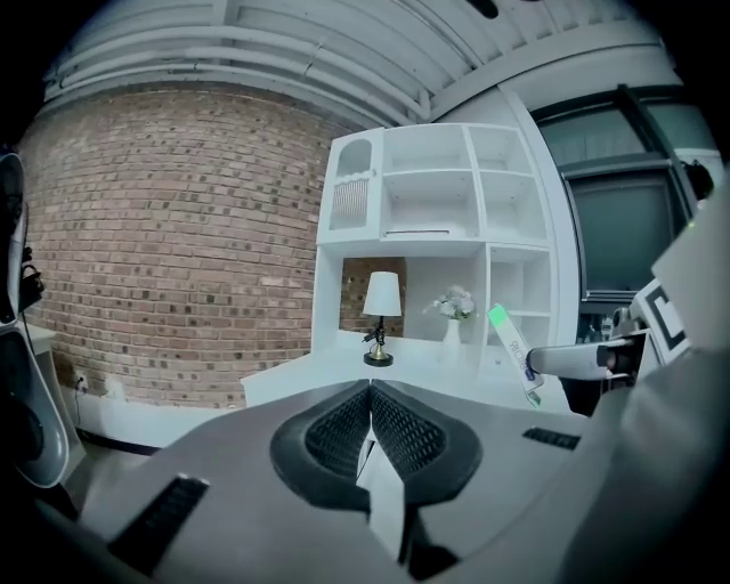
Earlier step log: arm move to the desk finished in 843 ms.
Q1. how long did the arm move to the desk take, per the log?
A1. 843 ms

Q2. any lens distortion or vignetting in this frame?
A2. yes, strong fisheye with dark corners

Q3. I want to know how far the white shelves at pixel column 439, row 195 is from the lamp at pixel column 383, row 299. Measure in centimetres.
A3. About 62 cm.

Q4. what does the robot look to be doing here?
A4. holding a white and green item over a desk

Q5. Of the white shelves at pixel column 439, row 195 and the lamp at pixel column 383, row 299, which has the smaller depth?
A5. The lamp.

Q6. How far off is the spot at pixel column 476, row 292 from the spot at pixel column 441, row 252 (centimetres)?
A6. About 24 cm.

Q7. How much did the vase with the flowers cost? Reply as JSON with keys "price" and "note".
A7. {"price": null, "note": "can't tell the price from a photo"}

